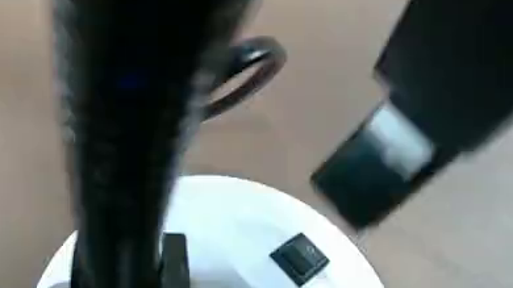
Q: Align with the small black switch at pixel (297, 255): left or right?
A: right
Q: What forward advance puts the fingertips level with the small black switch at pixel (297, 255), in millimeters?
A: 44 millimeters
